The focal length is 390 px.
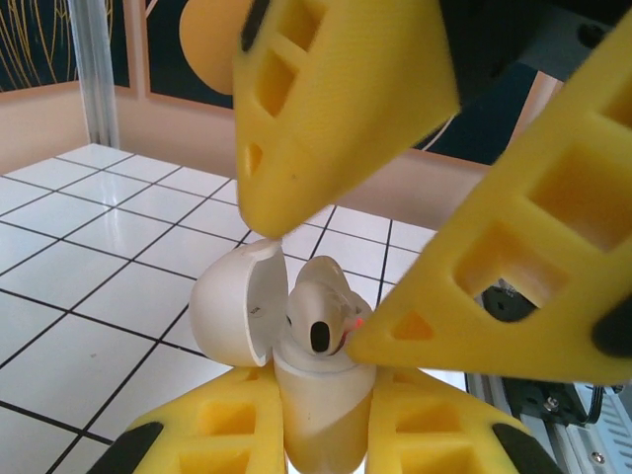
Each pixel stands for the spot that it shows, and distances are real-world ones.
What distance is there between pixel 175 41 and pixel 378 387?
2.531ft

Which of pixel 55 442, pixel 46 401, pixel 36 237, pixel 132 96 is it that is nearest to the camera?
pixel 55 442

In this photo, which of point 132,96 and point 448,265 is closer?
point 448,265

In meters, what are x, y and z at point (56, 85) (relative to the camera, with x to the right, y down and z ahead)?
(-0.450, -0.269, 0.676)

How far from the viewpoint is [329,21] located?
0.06 meters

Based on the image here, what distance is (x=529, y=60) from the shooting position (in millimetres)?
101

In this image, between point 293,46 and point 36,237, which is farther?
point 36,237

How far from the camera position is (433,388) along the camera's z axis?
0.07 meters

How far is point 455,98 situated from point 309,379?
0.08 meters

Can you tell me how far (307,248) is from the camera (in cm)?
55.9

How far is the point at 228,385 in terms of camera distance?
73mm

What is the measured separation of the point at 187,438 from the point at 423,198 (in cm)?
70.8

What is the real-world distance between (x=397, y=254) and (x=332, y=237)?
0.330 feet

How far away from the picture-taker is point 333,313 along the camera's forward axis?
7.5 centimetres

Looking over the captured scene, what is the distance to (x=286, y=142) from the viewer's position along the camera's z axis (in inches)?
2.85

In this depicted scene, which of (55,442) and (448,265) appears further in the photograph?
(55,442)

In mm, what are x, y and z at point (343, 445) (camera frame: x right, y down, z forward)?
(5, 39, 73)

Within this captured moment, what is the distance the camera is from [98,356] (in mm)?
348

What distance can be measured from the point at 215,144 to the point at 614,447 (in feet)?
2.38

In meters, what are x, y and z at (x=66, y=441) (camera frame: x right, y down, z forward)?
(-0.181, 0.148, 0.282)

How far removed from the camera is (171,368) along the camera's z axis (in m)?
0.35

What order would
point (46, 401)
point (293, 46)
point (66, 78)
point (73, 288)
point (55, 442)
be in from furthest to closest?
point (66, 78), point (73, 288), point (46, 401), point (55, 442), point (293, 46)

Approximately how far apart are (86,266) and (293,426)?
0.46 meters
